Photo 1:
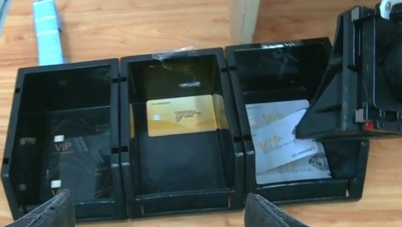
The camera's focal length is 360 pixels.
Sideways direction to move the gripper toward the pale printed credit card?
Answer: right
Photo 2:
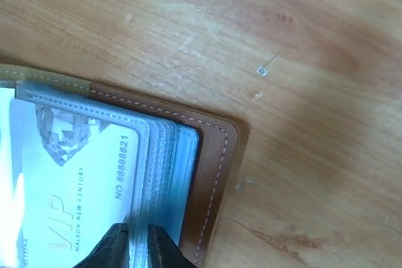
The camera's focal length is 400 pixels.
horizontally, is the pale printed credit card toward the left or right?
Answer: left
